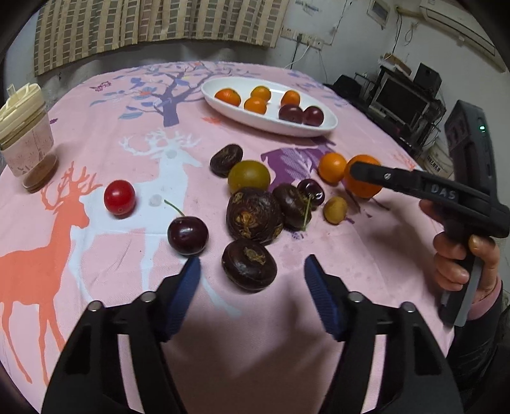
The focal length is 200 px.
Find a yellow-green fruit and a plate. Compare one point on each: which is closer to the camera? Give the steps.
Yellow-green fruit: pixel (248, 173), depth ≈ 16.4 cm
Plate: pixel (268, 122), depth ≈ 23.7 cm
Depths: 16.4 < 23.7
Closer: yellow-green fruit
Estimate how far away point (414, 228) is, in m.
0.21
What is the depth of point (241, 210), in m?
0.14
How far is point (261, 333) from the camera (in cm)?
11.1
